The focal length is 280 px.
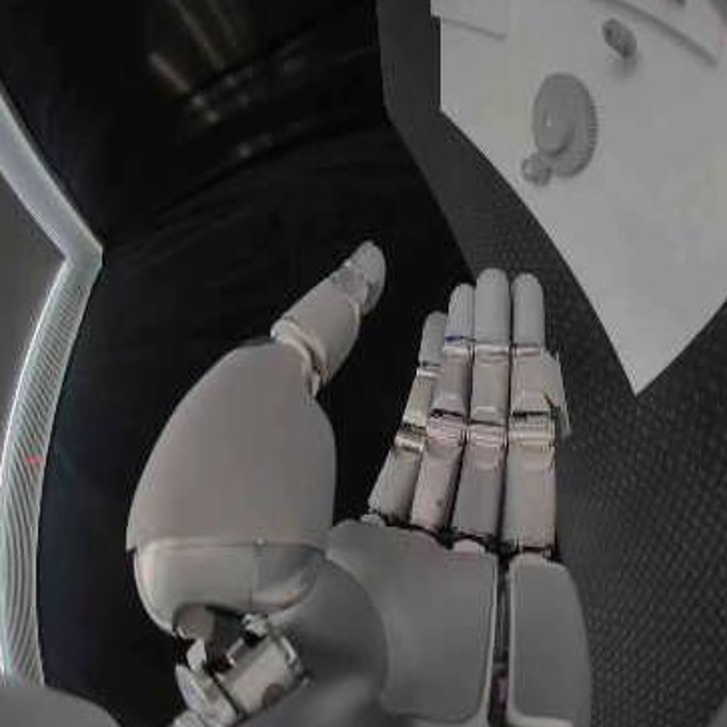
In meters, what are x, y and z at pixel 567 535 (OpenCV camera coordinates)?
(0.237, 0.157, 0.240)

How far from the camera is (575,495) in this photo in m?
0.224

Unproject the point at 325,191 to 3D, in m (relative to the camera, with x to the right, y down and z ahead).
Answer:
(-0.149, -0.554, 1.007)

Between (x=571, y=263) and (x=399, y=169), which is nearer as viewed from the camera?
(x=571, y=263)

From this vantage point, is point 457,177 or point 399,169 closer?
point 457,177

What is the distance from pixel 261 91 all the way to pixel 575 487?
1.372 meters

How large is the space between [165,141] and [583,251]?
147.2cm

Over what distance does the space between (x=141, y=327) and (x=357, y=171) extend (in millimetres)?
1025

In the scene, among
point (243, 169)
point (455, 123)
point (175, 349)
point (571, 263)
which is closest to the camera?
point (571, 263)

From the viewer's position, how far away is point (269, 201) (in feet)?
3.379

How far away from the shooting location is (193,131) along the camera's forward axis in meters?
0.897

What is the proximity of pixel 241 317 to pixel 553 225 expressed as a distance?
0.833m

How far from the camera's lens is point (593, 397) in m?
0.189

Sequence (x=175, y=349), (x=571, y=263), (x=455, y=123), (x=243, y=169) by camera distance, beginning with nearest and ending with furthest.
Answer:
(x=571, y=263)
(x=455, y=123)
(x=175, y=349)
(x=243, y=169)

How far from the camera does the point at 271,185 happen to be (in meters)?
1.073

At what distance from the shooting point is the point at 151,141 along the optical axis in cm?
84.0

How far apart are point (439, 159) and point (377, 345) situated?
1.158 ft

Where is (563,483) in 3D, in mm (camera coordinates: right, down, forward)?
(227, 107, 249)

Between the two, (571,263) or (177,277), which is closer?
(571,263)

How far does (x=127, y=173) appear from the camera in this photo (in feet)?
2.901

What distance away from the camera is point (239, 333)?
2.599 feet

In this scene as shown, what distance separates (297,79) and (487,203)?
1061 mm

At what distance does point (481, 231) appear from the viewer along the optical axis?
1.170 ft
